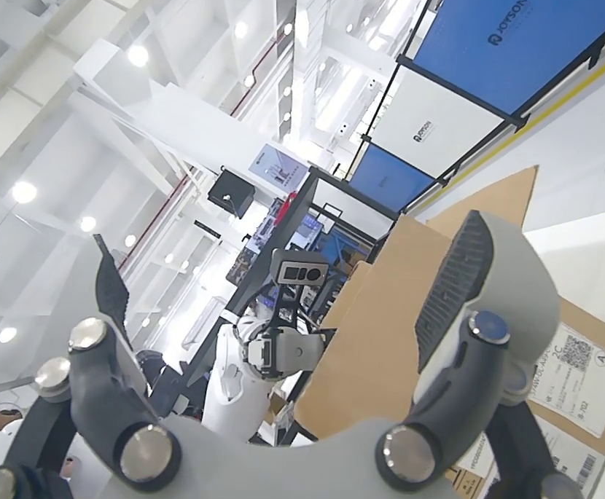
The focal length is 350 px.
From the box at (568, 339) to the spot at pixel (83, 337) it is 15.5 inches.
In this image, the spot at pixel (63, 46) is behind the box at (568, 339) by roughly 123.7 inches.
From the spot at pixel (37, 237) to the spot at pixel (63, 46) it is 98.0 inches.
